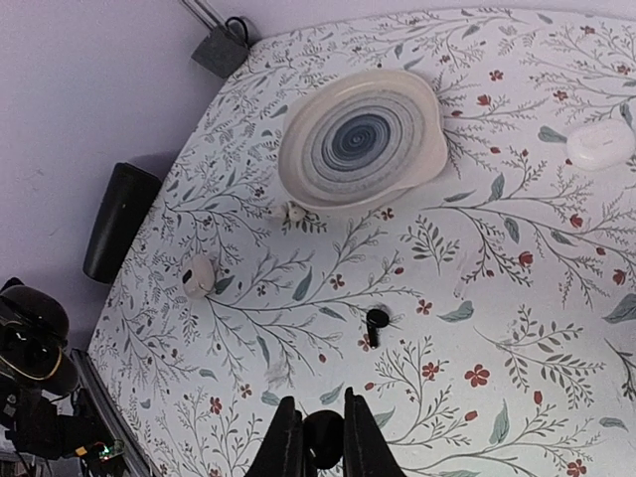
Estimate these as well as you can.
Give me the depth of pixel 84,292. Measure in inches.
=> Looks like 21.6 inches.
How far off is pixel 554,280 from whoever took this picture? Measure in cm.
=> Depth: 20.5 centimetres.
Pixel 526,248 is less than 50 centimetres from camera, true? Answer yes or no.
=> yes
